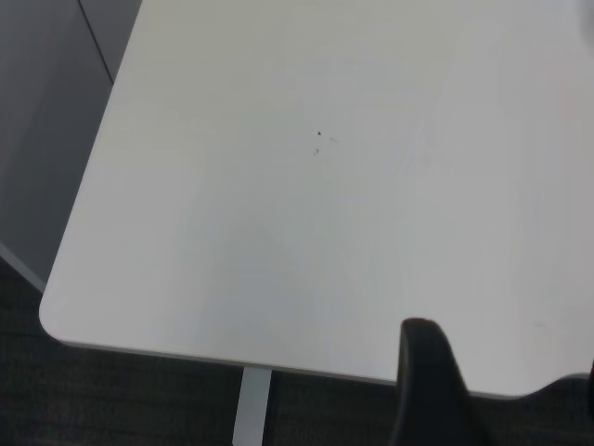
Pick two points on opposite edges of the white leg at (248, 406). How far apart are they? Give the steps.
True span ≈ 6.6 cm
Opposite edges: (238, 405), (265, 409)
Span in the image = √((265 - 238)² + (409 - 405)²) = 27 px
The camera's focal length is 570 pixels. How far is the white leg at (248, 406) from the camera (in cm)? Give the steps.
Distance = focal length · true span / span in the image = 570 · 6.6 / 27 = 139.3 cm
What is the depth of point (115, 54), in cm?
113.1
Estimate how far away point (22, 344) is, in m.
1.446
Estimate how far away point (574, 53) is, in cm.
61.1
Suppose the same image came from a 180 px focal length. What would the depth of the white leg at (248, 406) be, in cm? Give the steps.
Distance = focal length · true span / span in the image = 180 · 6.6 / 27 = 44.0 cm
